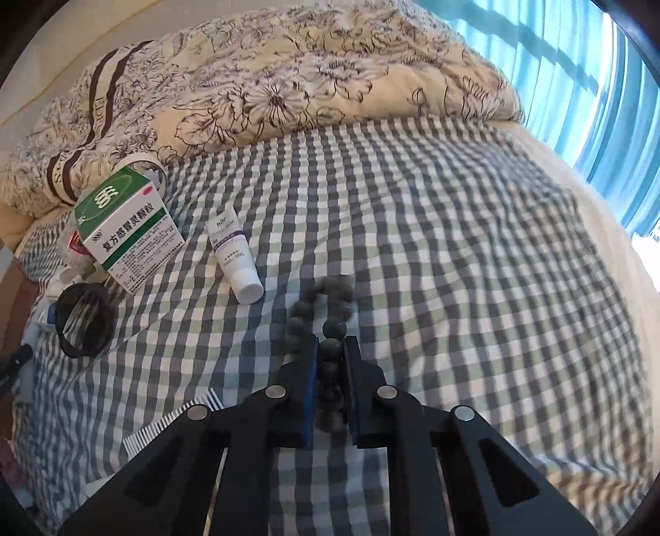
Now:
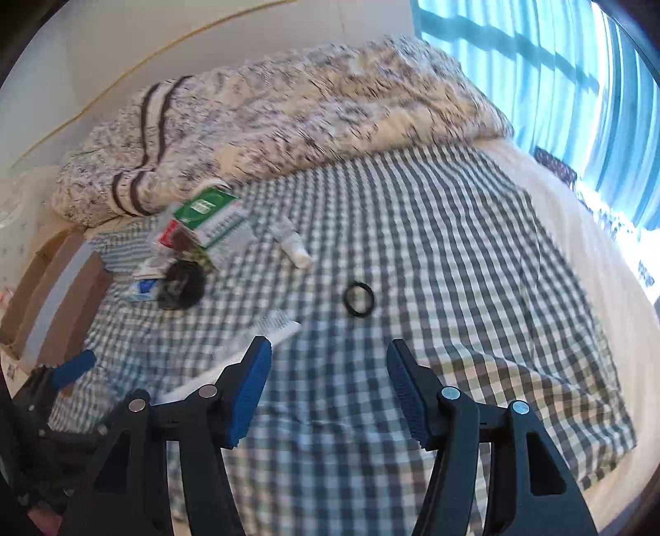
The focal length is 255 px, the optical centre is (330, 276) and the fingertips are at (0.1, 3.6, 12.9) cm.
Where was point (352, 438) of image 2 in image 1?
out of view
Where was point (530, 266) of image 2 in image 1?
[588, 303]
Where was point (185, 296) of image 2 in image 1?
[89, 337]
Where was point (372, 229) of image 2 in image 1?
[370, 234]
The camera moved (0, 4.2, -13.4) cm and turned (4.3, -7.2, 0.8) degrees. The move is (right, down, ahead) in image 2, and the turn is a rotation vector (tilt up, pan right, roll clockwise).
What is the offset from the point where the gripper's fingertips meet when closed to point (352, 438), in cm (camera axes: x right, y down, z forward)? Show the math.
In image 1: out of view, so can't triangulate
Depth by eye: about 16.7 cm
Right of the camera: about 1.7 cm
Down from the camera: about 12.5 cm
Offset = (right, down, depth) - fingertips = (1.7, 12.5, 16.7) - (0.1, 3.6, 12.9) = (1.6, 8.9, 3.8) cm
Would closing now pinch that exact spot? no
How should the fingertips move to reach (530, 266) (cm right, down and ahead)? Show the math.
In image 1: (588, 303)
Lens distortion: too large to triangulate
Depth by eye: about 23.2 cm
Right of the camera: about 23.6 cm
Down from the camera: about -1.3 cm
Offset = (right, down, depth) - fingertips = (23.6, -1.3, 23.2) - (0.1, 3.6, 12.9) = (23.5, -4.9, 10.3) cm
Would closing now pinch that exact spot? no
